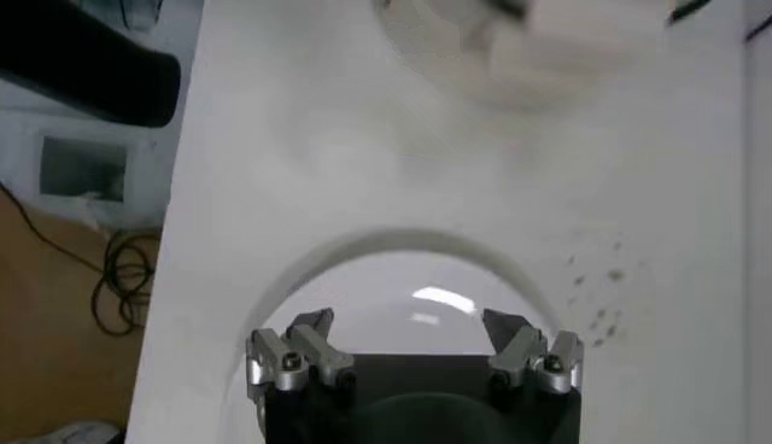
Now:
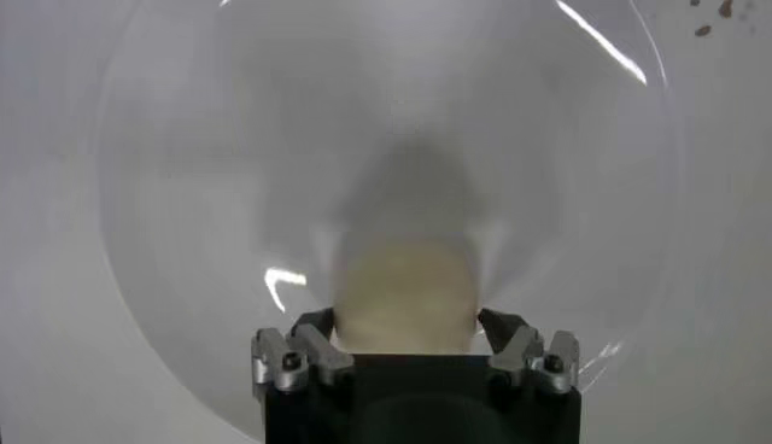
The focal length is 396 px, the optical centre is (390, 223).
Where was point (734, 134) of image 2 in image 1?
[642, 393]
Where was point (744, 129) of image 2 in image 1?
[649, 391]
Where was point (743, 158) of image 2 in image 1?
[648, 410]
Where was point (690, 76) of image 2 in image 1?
[615, 353]
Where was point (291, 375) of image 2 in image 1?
on the gripper
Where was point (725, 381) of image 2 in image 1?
out of view
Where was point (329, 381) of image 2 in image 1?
on the gripper
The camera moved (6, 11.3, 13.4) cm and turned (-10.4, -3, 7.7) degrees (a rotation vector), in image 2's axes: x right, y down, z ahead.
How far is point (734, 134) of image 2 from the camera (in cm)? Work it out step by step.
Same point in image 1: (642, 393)
Lens distortion: small
Corrected for the turn = (642, 393) rotated by (10.4, 3, -7.7) degrees = (674, 283)
Disparity in y = 283 - 134 = 149 px
Pixels from centre = 283 - 223 = 60 px
Depth = (focal length * move down - pixels from centre * move ahead) / disparity = (396 * 11.3 - 60 * 13.4) / 149 = (4474.8 - 804) / 149 = 3670.8 / 149 = 24.6 cm
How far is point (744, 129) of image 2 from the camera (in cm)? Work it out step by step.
Same point in image 1: (649, 391)
Lens distortion: small
Corrected for the turn = (649, 391) rotated by (10.4, 3, -7.7) degrees = (681, 280)
Disparity in y = 280 - 129 = 151 px
Pixels from centre = 280 - 223 = 57 px
Depth = (focal length * move down - pixels from centre * move ahead) / disparity = (396 * 11.3 - 57 * 13.4) / 151 = (4474.8 - 763.8) / 151 = 3711 / 151 = 24.6 cm
